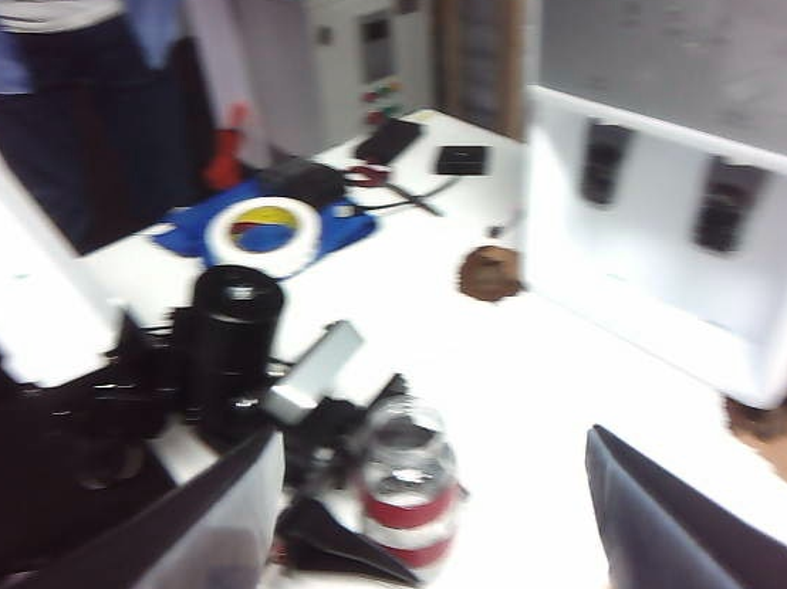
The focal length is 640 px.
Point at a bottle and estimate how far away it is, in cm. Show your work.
Location: (408, 473)
Edge pixels: (409, 396), (409, 567)
Apparent span = 567 - 396 = 171 px
Actual span: about 10.4 cm
Distance from the camera = focal length * actual span / apparent span = 640 * 10.4 / 171 = 38.9 cm
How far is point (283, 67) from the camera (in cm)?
201.2
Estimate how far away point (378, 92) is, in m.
2.096
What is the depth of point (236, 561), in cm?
8.9
